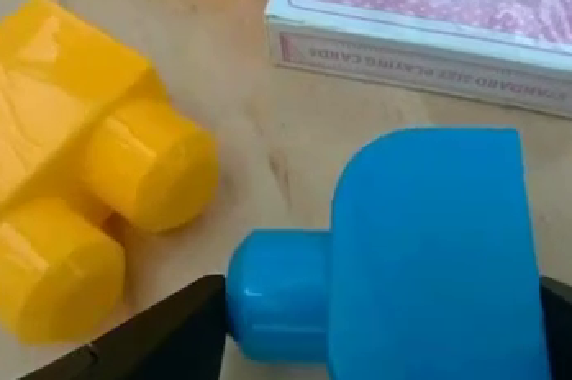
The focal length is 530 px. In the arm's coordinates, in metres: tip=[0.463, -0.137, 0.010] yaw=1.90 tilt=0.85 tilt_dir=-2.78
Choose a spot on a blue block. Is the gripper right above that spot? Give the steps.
Blue block: at (436, 297)
Spot straight below the gripper: (381, 303)
Error right in the image ~ 0.009 m
Error up in the image ~ -0.004 m
Image right, in the arm's axes = (cos(yaw), sin(yaw)) = (cos(1.90), sin(1.90)) = (-0.323, 0.946)
Image up, in the arm's axes = (-sin(yaw), cos(yaw)) = (-0.946, -0.323)
Move = error right * image right + error up * image up = 0.009 * (-0.323, 0.946) + (-0.004) * (-0.946, -0.323) = (0.001, 0.010) m
Target = tip + move = (0.463, -0.137) + (0.001, 0.010) = (0.464, -0.127) m
Distance to move = sqrt(0.001**2 + 0.010**2) = 0.010 m
Lined up (within 0.02 m)? 0.010 < 0.02, so yes
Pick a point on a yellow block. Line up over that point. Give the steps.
Yellow block: at (18, 207)
Spot straight below the gripper: (381, 303)
Error right in the image ~ -0.072 m
Error up in the image ~ 0.016 m
Image right, in the arm's axes = (cos(yaw), sin(yaw)) = (cos(1.90), sin(1.90)) = (-0.323, 0.946)
Image up, in the arm's axes = (-sin(yaw), cos(yaw)) = (-0.946, -0.323)
Move = error right * image right + error up * image up = -0.072 * (-0.323, 0.946) + 0.016 * (-0.946, -0.323) = (0.008, -0.073) m
Target = tip + move = (0.463, -0.137) + (0.008, -0.073) = (0.471, -0.210) m
Distance to move = sqrt(0.008**2 + (-0.073)**2) = 0.073 m
Lined up to begin with (within 0.02 m)? 0.073 >= 0.02, so no
